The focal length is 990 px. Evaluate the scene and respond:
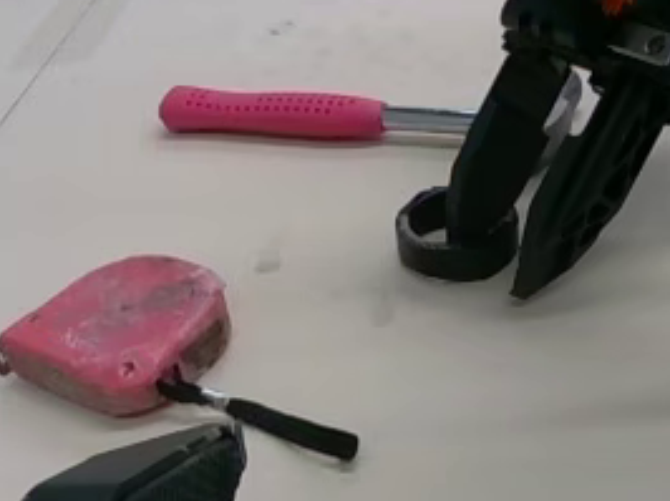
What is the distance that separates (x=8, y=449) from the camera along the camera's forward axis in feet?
1.046

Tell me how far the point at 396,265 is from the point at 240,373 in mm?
72

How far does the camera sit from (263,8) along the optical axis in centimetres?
59.2

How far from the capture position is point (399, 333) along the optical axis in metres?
0.329

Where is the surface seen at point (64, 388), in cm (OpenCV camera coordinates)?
(-8.3, 4.3, 31.8)

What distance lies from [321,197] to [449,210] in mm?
88

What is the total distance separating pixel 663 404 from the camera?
0.273 meters

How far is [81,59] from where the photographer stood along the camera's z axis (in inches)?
22.50

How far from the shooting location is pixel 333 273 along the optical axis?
0.366 meters

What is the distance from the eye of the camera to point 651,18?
0.282 meters

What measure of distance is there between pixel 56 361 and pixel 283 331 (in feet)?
0.238

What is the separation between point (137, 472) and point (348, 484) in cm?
20.3

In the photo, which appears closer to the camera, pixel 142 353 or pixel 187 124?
pixel 142 353

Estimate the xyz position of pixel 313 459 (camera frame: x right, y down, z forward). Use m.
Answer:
(-0.006, 0.061, 0.287)

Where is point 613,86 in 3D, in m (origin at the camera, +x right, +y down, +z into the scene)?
(0.084, -0.050, 0.299)

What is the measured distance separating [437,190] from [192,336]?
103 mm

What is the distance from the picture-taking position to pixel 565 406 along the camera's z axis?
0.925 ft

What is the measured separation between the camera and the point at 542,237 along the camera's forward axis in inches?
12.24

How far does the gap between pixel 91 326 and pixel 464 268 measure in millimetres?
120
